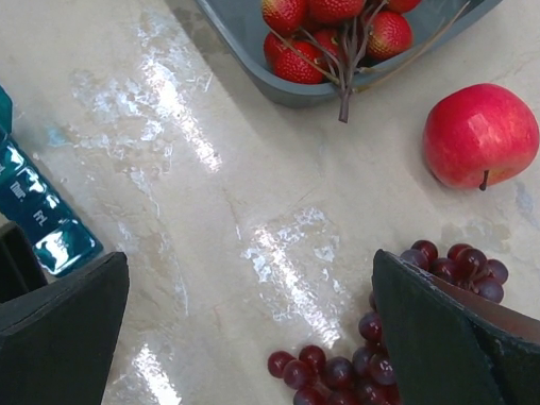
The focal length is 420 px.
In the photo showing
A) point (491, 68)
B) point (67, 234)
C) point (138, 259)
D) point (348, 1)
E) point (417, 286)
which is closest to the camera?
point (417, 286)

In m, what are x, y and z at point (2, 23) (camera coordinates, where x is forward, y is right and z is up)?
(0.367, -0.241, 0.161)

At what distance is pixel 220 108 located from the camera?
36.2cm

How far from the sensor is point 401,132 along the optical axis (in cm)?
36.7

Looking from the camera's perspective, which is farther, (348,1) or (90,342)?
(348,1)

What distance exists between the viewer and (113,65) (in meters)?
0.365

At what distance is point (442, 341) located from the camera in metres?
0.097

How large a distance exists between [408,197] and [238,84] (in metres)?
0.175

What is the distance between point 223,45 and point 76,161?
6.46 inches

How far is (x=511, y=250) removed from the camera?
350mm

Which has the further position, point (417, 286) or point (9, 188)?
point (9, 188)

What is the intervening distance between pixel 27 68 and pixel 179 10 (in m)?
0.145

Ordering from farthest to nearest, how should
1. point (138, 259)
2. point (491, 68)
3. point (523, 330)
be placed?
point (491, 68), point (138, 259), point (523, 330)

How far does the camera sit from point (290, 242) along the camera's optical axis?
34.0 centimetres

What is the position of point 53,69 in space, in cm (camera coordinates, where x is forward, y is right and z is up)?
(36.1, -19.1, 11.7)

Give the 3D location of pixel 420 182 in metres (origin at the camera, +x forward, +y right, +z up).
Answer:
(0.358, 0.127, 0.017)

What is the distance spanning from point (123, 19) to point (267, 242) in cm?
24.1

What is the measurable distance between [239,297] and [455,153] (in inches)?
7.61

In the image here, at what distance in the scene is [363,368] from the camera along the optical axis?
0.924ft

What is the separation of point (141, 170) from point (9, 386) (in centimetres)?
28.4

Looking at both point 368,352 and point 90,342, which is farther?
point 368,352

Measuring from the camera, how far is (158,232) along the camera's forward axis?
1.099 feet

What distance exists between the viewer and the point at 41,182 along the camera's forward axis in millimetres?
316
